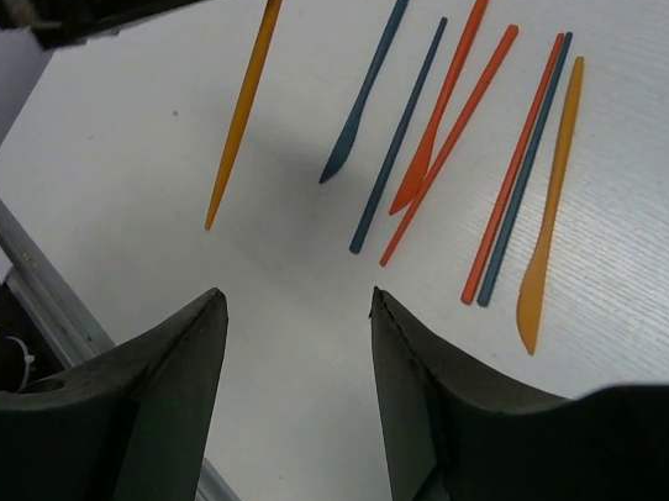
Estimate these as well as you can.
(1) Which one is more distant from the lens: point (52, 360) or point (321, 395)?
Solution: point (52, 360)
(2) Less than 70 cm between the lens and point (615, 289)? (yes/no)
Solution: yes
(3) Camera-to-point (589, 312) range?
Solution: 28.2 cm
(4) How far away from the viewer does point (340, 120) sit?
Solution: 38.2 cm
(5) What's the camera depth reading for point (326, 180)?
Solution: 37.6 cm
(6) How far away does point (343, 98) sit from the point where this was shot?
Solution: 38.5 cm
